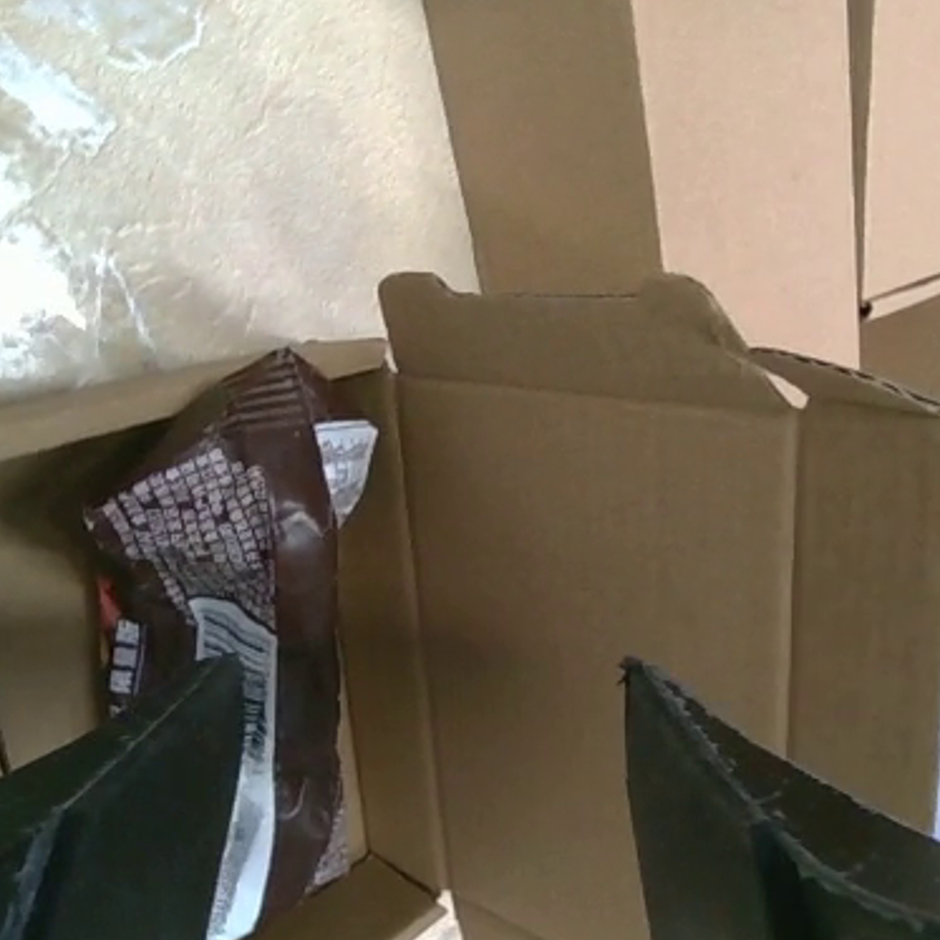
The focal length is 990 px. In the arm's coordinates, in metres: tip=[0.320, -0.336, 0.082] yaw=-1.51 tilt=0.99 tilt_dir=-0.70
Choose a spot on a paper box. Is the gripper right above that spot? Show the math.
Paper box: at (646, 66)
Spot straight below the gripper: (317, 649)
Gap right in the picture ~ 0.073 m
Gap up in the picture ~ 0.105 m
Picture right, in the arm's axes = (cos(yaw), sin(yaw)) = (cos(-1.51), sin(-1.51)) = (0.061, -0.998)
Picture up, in the arm's axes = (-sin(yaw), cos(yaw)) = (0.998, 0.061)
Move = gap right * picture right + gap up * picture up = 0.073 * (0.061, -0.998) + 0.105 * (0.998, 0.061) = (0.109, -0.066) m
New position = tip + move = (0.320, -0.336) + (0.109, -0.066) = (0.429, -0.402) m
Distance to move = sqrt(0.109**2 + (-0.066)**2) = 0.127 m
Lined up (within 0.02 m)? 0.127 >= 0.02, so no
